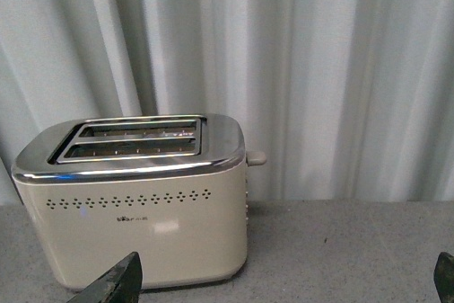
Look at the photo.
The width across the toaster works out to 24 cm.
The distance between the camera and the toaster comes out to 38 cm.
